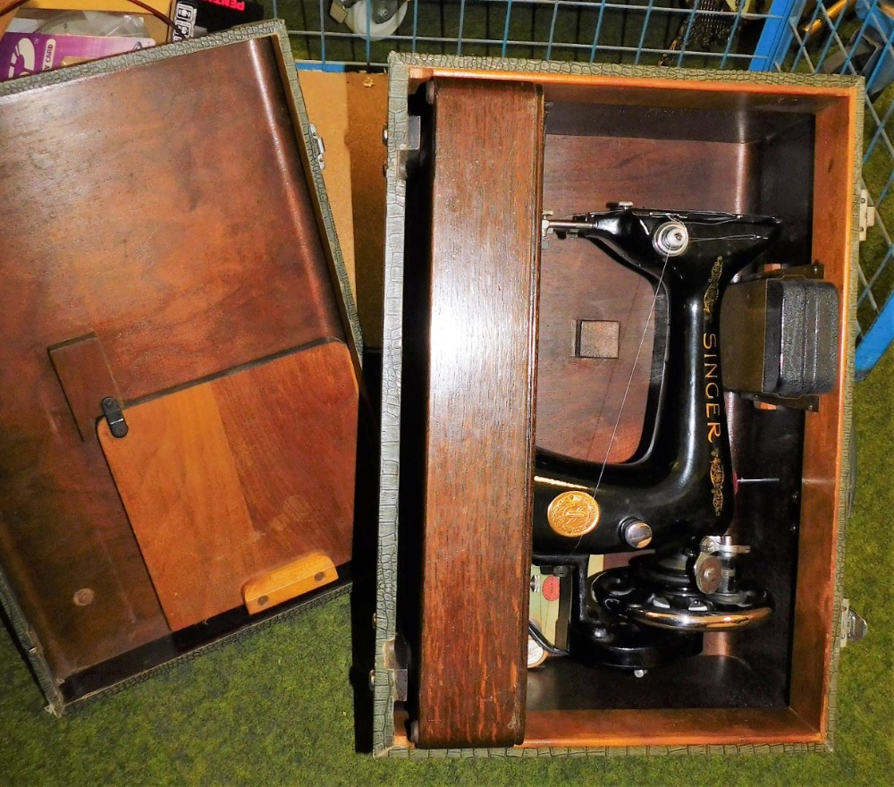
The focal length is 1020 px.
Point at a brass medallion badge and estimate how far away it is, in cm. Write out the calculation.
Pixel: (573, 513)
Edge pixels: (546, 518), (598, 510)
Size in pixels = sqrt((598 - 546)^2 + (518 - 510)^2) = 53 px
Actual size: about 3.7 cm
Distance from the camera = focal length * actual size / size in pixels = 1020 * 3.7 / 53 = 71.2 cm
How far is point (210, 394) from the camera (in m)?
0.794
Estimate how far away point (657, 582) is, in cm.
73.6
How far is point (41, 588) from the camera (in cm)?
80.5
